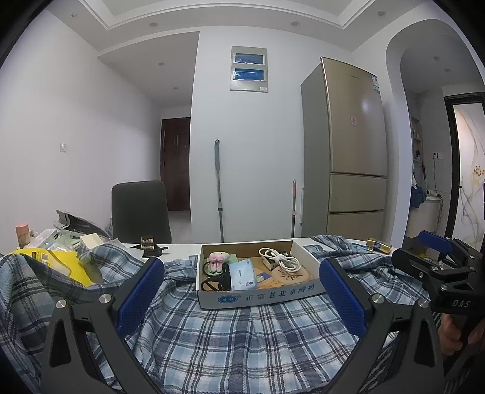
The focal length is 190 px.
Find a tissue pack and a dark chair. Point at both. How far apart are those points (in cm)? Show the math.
Tissue pack: pixel (242, 274), depth ≈ 30.5 cm
Dark chair: pixel (139, 209), depth ≈ 99.5 cm
Offset across the image ≈ 61.9 cm
Depth offset = 99.5 - 30.5 = 69.0 cm
Straight-line distance = √(offset across the image² + depth offset²) = √(61.9² + 69.0²) = 92.7 cm
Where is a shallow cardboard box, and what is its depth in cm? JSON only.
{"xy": [261, 295], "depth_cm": 27.5}
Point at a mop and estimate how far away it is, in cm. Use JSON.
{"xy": [219, 188], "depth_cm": 147.8}
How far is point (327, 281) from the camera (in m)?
0.089
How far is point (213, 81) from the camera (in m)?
1.326
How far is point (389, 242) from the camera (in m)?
1.250
